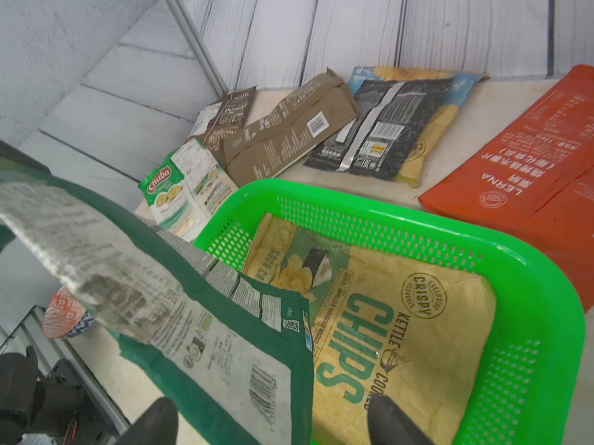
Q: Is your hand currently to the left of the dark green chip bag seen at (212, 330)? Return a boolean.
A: False
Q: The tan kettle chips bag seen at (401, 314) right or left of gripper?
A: Right.
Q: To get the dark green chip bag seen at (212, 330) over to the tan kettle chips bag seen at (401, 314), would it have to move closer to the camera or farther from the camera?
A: Farther.
